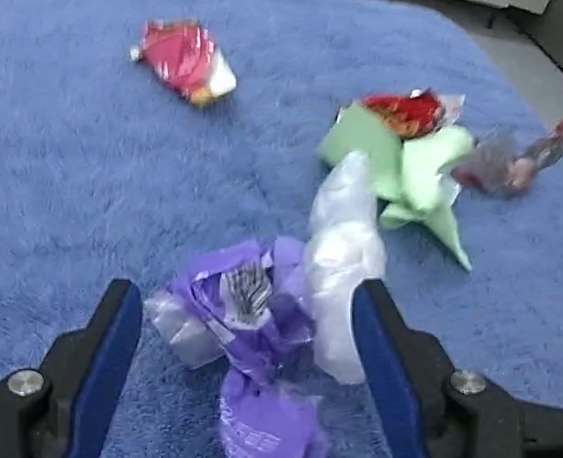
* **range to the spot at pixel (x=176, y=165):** 24 centimeters.
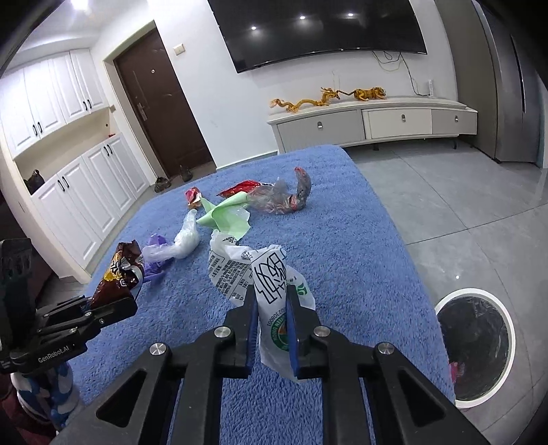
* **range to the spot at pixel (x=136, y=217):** 52 centimeters.
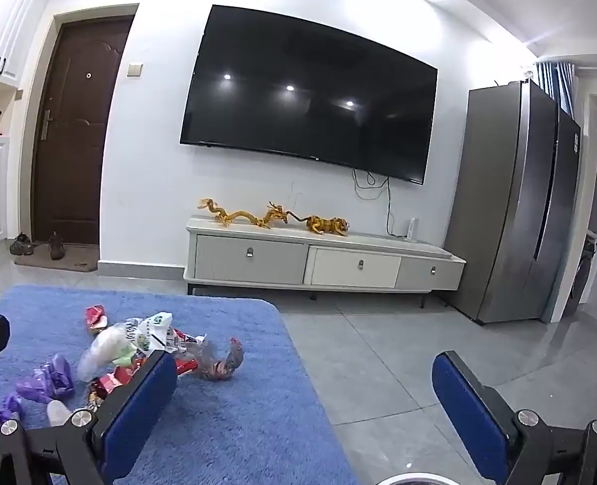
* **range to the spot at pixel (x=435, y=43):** 180 centimeters.
